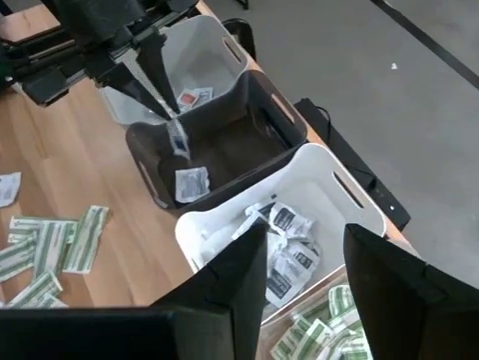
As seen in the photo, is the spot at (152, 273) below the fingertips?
yes
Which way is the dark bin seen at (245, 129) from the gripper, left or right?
left
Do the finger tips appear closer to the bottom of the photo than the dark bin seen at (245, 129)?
yes
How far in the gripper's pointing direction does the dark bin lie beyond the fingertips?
0.386m
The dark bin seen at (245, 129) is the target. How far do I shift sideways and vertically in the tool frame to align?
left: 0.062m, down: 0.045m
